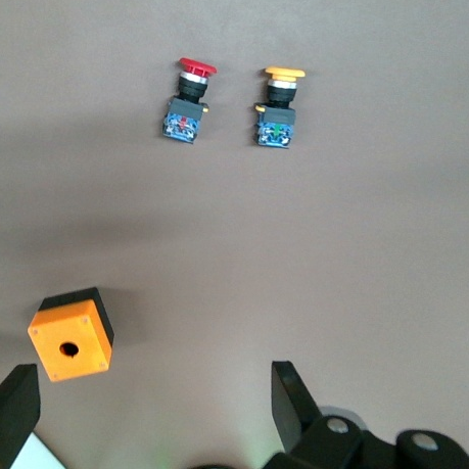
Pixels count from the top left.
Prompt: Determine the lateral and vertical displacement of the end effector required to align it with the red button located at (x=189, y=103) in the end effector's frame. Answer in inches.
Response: Move the gripper 0.8 inches right and 6.0 inches up.

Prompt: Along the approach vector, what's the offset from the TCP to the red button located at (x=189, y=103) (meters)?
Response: It's 0.247 meters.

